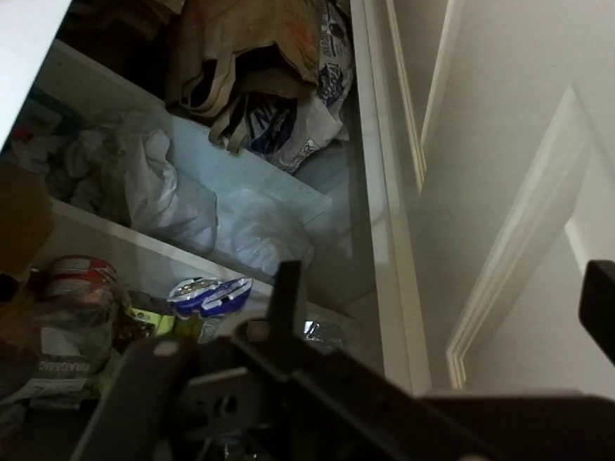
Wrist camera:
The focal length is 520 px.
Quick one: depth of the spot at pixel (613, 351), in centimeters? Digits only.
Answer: 13.6
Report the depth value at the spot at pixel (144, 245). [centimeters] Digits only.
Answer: 72.1
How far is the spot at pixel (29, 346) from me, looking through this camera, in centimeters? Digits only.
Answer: 64.2
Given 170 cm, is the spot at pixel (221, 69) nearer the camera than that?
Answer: yes
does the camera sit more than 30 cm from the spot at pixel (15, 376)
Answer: yes
